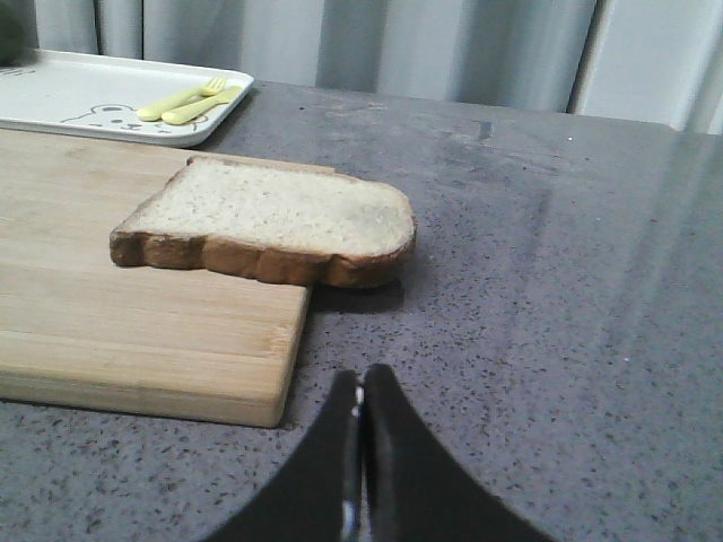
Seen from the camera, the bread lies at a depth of 0.274 metres.
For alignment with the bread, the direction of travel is left.
